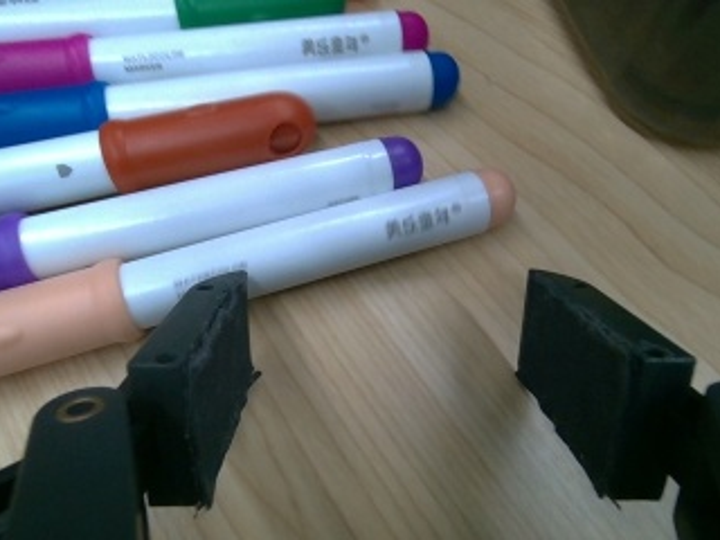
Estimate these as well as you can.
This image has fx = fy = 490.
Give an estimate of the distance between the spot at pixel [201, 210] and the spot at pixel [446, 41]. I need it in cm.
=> approximately 9.6 cm
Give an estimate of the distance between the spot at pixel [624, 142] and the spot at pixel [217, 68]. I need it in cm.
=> approximately 11.4 cm
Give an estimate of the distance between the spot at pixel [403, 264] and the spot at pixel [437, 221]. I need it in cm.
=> approximately 1.3 cm
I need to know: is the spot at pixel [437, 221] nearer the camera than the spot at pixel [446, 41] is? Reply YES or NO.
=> YES
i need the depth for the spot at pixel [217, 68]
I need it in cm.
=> approximately 12.5 cm
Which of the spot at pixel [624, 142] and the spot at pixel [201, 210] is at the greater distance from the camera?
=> the spot at pixel [624, 142]
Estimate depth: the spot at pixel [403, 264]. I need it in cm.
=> approximately 12.0 cm
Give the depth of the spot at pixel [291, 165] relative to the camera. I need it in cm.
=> approximately 11.4 cm
